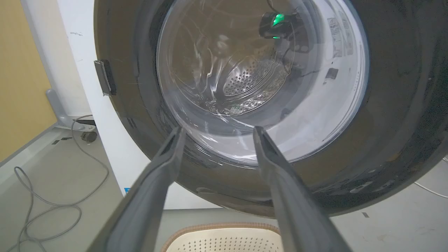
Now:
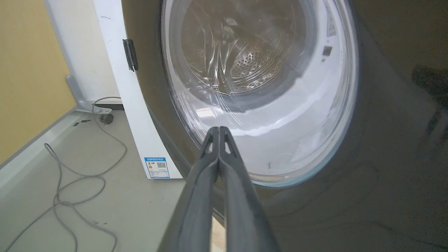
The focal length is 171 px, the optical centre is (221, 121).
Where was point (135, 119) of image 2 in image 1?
[112, 147]
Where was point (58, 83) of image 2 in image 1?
[37, 98]
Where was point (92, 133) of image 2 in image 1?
[72, 153]
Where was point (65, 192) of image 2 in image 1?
[34, 225]
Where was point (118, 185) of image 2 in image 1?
[94, 217]
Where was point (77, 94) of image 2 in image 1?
[58, 109]
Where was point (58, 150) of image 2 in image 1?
[32, 174]
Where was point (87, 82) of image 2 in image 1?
[69, 96]
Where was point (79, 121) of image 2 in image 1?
[60, 139]
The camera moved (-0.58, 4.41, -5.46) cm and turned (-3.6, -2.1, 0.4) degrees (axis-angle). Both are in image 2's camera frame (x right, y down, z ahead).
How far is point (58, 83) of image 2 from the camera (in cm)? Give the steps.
Same point in image 1: (37, 98)
Lens distortion: too large to triangulate
Depth by eye ≈ 81.4 cm
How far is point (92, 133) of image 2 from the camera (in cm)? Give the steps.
Same point in image 1: (72, 153)
Lens distortion: too large to triangulate
Depth by eye ≈ 87.1 cm
